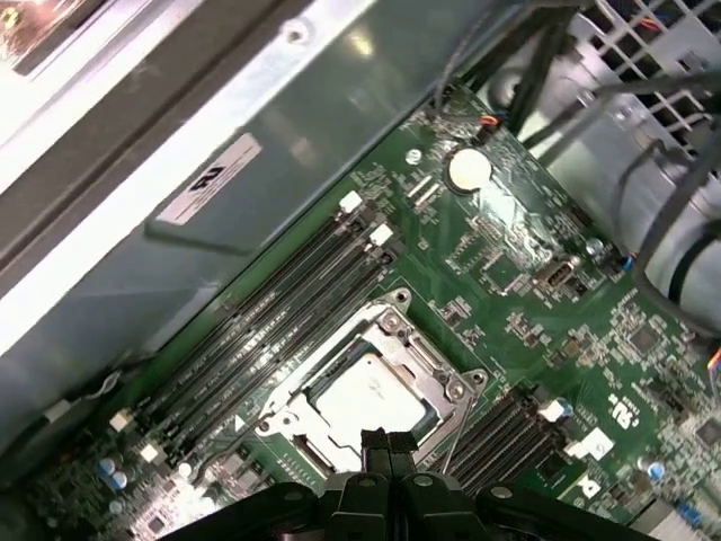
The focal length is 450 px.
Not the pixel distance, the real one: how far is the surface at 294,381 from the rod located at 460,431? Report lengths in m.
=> About 0.086 metres.
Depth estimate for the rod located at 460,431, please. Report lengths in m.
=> Estimated at 0.221 metres.
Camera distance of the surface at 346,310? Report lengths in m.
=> I'd estimate 0.221 metres.
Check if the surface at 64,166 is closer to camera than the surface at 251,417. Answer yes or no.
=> yes
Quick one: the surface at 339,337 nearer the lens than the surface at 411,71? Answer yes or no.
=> no
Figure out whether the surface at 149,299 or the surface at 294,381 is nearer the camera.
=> Closer: the surface at 149,299
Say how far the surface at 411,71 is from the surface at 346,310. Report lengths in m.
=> My estimate is 0.111 metres.
